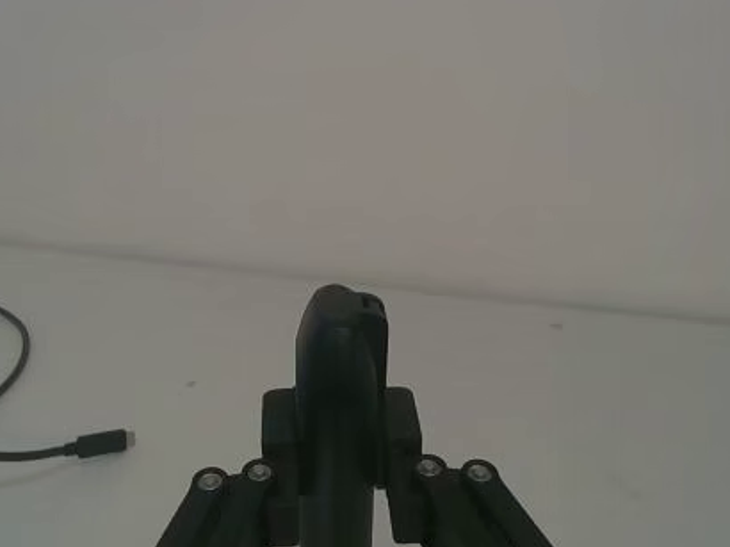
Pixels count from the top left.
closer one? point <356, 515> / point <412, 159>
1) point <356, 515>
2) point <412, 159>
1
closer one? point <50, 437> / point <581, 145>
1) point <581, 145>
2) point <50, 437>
2
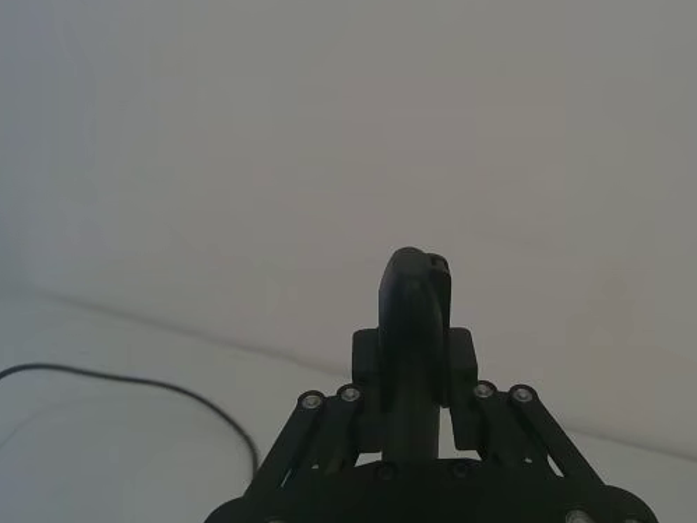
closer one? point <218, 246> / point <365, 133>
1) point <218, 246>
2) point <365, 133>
2
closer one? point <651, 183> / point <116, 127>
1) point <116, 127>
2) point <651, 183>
2
